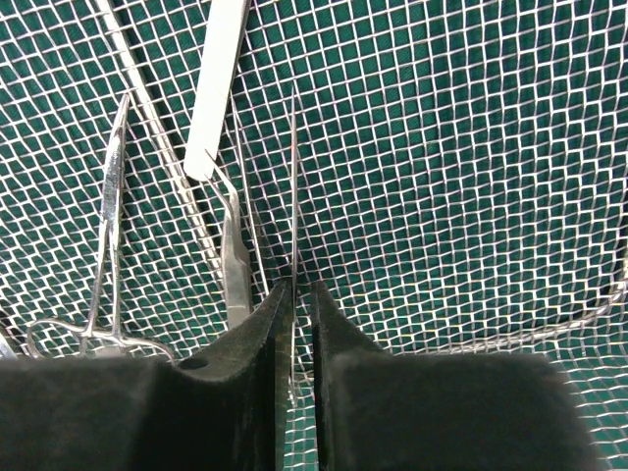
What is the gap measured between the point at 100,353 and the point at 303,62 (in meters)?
0.148

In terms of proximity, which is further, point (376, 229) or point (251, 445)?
point (376, 229)

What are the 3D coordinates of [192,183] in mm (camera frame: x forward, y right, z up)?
(135, -44, 19)

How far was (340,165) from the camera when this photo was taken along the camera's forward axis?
0.432 feet

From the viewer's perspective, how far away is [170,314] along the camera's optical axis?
0.528ft

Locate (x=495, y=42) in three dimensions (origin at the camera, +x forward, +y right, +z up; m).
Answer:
(0.113, 0.053, 0.058)

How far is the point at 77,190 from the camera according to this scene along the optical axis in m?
0.135

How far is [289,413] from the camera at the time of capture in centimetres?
18.9

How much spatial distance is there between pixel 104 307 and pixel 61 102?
0.081 metres

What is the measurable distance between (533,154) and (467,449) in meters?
0.127

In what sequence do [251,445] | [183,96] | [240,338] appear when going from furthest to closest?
[183,96], [240,338], [251,445]

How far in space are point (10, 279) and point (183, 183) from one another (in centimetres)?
8.6

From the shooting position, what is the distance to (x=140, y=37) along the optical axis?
112 millimetres

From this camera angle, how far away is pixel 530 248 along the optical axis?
0.486 ft

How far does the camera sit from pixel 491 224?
0.468 feet

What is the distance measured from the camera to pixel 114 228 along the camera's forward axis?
139mm

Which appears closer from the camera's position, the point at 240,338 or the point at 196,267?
the point at 240,338
